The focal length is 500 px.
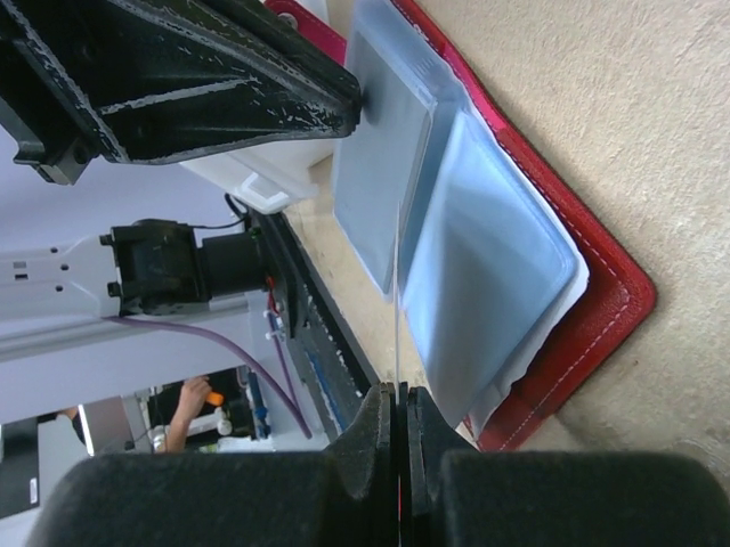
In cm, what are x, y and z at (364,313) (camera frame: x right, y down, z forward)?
(0.0, 2.4, 29.4)

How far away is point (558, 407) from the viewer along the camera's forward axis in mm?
131

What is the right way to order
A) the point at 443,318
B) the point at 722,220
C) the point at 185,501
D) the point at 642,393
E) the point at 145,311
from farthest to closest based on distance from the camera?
the point at 145,311
the point at 443,318
the point at 642,393
the point at 722,220
the point at 185,501

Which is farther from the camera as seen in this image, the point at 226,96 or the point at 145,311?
the point at 145,311

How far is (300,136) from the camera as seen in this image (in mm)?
179

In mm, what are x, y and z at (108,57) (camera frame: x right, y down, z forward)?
(-80, -68, 163)

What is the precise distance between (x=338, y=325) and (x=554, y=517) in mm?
348

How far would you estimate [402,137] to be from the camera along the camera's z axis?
16.1cm

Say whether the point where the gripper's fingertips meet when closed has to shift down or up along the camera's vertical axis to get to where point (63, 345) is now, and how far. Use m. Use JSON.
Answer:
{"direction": "down", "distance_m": 0.069}

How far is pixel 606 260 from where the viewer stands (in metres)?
0.10

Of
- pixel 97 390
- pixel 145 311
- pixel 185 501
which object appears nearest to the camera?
pixel 185 501

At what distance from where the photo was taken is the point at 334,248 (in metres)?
0.33

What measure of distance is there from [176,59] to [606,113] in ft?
0.43

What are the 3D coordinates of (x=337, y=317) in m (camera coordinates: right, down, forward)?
(-0.020, 0.032, 0.369)

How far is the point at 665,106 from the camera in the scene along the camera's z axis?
0.09 meters

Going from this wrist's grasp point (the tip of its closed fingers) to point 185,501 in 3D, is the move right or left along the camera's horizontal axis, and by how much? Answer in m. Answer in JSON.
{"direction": "left", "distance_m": 0.022}

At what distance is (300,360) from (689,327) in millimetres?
417

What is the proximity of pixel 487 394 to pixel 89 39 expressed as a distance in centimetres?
16.4

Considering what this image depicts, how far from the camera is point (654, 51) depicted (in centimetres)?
8.8

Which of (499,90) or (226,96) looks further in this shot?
(226,96)

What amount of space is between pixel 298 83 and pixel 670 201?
116mm

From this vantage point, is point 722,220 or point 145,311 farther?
point 145,311

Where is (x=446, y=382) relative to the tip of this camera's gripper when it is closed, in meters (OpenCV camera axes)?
(0.019, 0.001, 0.029)

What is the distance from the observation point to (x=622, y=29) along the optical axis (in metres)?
0.09

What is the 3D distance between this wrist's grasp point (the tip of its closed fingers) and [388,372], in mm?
128

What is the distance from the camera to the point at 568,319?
11.6cm

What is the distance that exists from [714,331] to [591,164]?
0.144 ft
